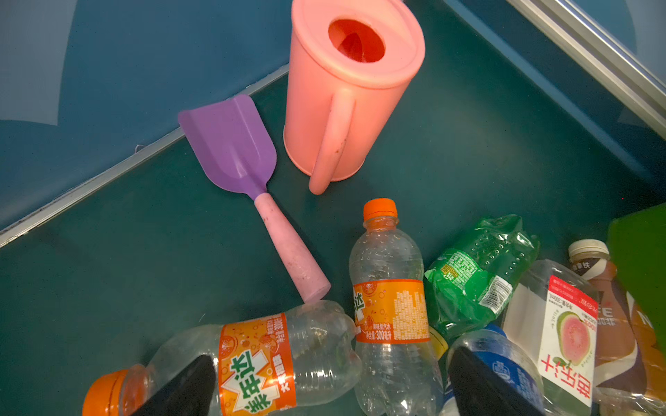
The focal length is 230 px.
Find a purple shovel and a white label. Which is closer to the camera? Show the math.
Purple shovel: pixel (223, 127), depth ≈ 22.5 cm
White label: pixel (565, 361), depth ≈ 20.0 cm
Compare the depths: 20.0 < 22.5
Closer: white label
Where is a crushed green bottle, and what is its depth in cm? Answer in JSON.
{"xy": [472, 276], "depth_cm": 21.9}
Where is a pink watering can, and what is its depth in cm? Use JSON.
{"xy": [357, 41], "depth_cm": 17.3}
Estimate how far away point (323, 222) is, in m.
0.237
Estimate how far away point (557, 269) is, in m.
0.234
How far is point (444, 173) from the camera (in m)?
0.292
